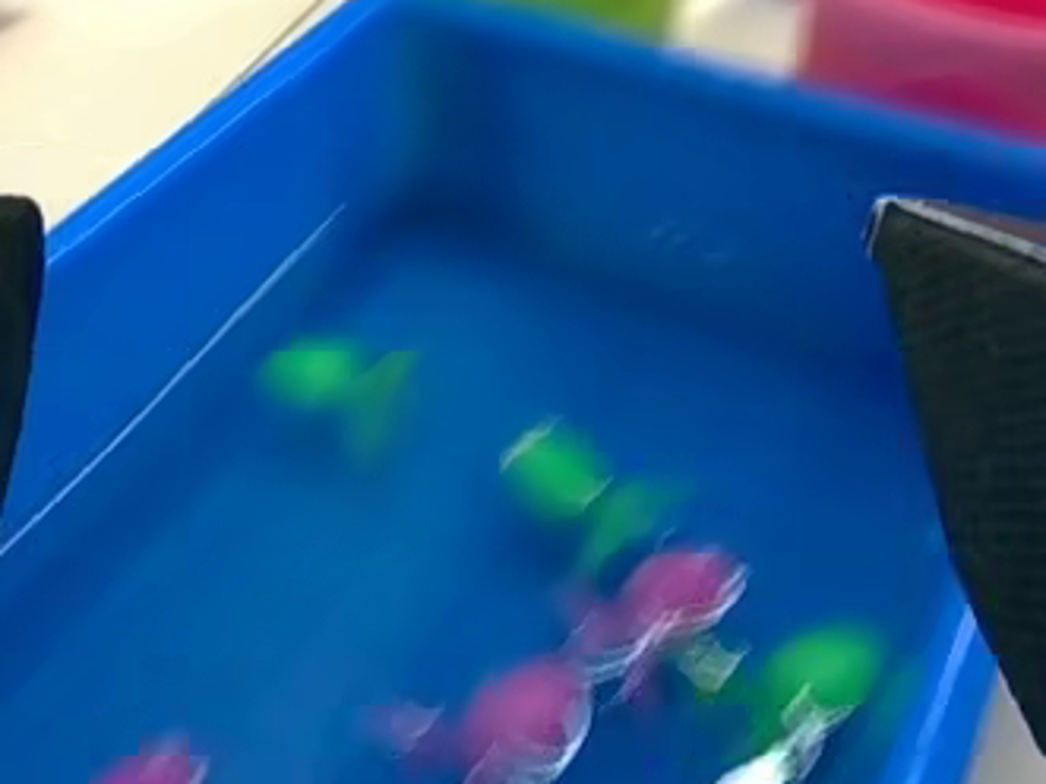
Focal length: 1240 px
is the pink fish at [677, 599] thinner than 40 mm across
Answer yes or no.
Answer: Yes
